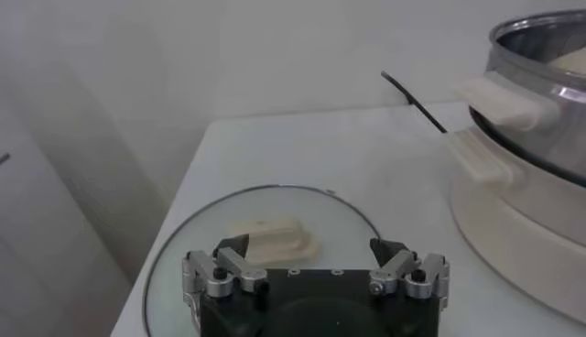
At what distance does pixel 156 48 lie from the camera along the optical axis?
58.1cm

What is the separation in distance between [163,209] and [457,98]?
0.784 m

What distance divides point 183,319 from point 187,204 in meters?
0.178

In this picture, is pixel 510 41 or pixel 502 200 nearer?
pixel 502 200

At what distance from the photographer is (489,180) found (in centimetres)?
26.9

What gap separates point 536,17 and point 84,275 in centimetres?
87.1

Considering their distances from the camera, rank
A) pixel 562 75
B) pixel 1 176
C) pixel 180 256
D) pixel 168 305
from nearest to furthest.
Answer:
pixel 562 75 → pixel 168 305 → pixel 180 256 → pixel 1 176

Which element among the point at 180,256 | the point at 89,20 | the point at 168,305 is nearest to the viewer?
the point at 168,305

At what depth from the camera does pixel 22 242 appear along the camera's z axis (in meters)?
0.495

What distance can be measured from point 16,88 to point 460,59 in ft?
2.998

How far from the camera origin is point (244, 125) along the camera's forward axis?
24.99 inches

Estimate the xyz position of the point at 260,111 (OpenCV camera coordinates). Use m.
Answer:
(-0.075, -0.128, 0.663)

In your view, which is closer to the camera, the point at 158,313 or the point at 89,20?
the point at 158,313

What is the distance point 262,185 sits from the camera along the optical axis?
1.552ft

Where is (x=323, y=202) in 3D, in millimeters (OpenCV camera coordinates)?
(41, 47, 431)

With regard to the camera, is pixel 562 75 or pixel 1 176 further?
pixel 1 176

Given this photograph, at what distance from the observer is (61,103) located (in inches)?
24.99

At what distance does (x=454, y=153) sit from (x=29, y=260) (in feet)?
2.187

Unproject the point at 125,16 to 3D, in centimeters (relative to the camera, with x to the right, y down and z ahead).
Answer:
(-30.9, -28.1, 54.5)

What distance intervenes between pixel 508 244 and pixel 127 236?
0.916 m

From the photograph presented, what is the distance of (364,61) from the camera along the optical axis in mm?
613

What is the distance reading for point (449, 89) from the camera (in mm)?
655

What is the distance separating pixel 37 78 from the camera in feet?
1.972
